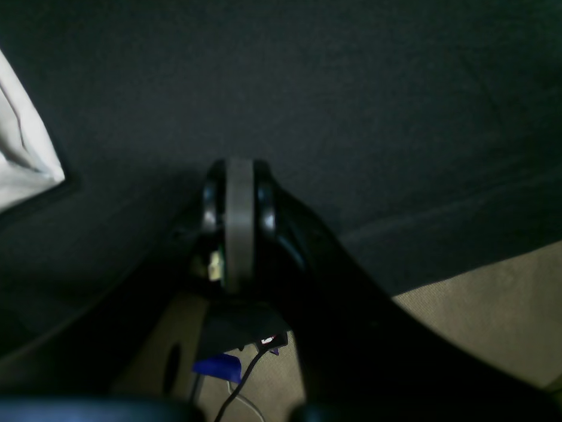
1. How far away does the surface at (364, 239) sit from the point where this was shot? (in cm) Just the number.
21.8
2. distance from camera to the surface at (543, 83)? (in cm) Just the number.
20.3
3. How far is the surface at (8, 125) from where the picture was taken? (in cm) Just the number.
18.3
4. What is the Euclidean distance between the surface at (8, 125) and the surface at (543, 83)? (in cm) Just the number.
31.8
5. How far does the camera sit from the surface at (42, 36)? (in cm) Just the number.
17.7
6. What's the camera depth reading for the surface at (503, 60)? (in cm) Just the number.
19.8
